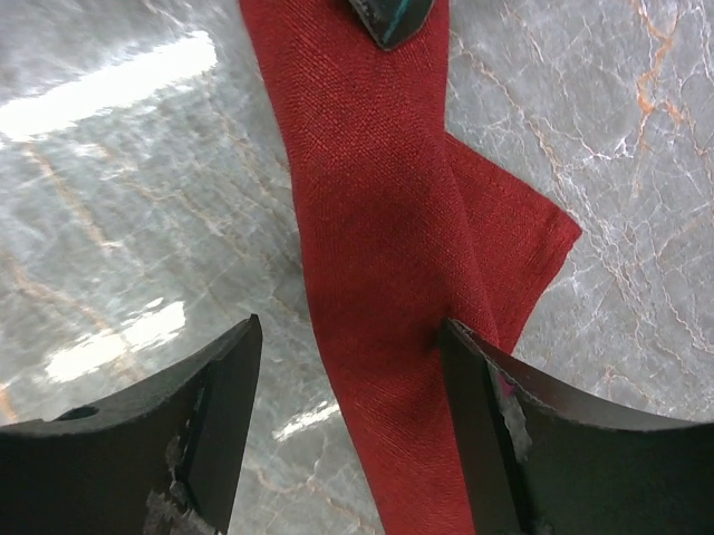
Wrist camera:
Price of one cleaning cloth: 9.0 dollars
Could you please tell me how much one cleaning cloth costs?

One cleaning cloth costs 9.0 dollars.

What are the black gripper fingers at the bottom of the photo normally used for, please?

Grasping and holding objects

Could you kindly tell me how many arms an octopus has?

Eight arms

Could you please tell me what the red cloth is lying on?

The red cloth is lying on a grey marble-patterned surface.

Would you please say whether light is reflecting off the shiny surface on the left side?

Yes, it is.

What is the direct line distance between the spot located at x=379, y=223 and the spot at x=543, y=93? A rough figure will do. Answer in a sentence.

The estimated distance from the spot at x=543, y=93 to the spot located at x=379, y=223 is 10 cm.

